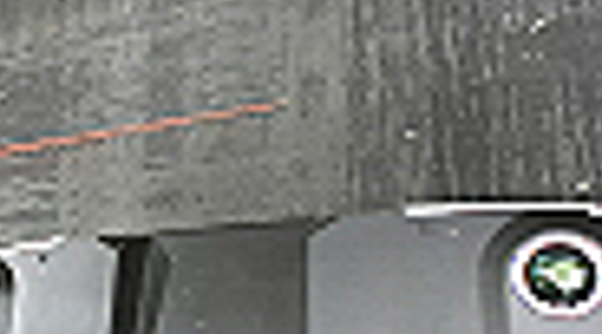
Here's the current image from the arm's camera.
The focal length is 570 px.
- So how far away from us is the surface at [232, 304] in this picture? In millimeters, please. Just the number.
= 512
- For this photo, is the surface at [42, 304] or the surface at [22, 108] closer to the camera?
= surface at [42, 304]
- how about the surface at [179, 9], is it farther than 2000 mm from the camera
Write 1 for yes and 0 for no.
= 0
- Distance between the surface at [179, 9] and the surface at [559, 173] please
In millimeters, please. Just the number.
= 580
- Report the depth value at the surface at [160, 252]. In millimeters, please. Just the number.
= 549
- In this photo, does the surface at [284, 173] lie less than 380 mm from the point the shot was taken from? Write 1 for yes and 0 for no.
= 0
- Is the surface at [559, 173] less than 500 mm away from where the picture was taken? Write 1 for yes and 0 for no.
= 0
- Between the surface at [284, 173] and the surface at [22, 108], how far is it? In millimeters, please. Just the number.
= 509
